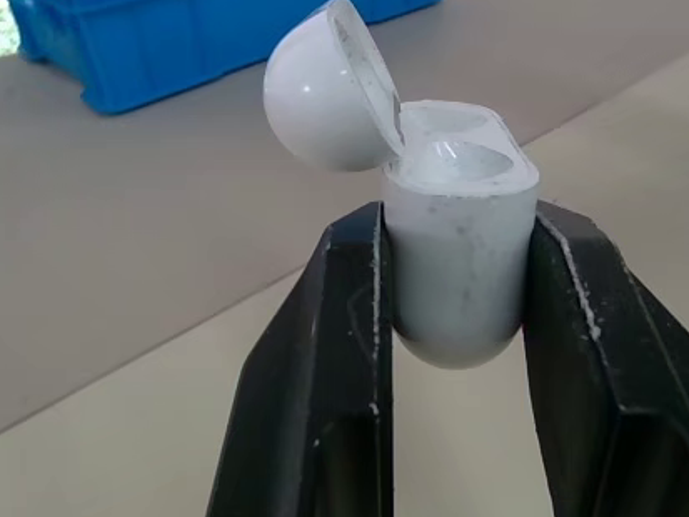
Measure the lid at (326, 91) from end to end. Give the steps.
Actual size ≈ 2.0 cm
Edge pixels: (295, 29), (365, 169)
Size in pixels = √((365 - 295)² + (169 - 29)²) = 157 px
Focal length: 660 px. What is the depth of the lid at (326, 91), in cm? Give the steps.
Distance from the camera = focal length × actual size / size in pixels = 660 × 2.0 / 157 = 8.4 cm
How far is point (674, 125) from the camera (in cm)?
33.3
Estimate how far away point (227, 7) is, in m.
0.45
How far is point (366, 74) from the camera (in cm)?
8.1
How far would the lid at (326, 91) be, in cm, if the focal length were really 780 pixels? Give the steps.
Distance from the camera = focal length × actual size / size in pixels = 780 × 2.0 / 157 = 9.9 cm
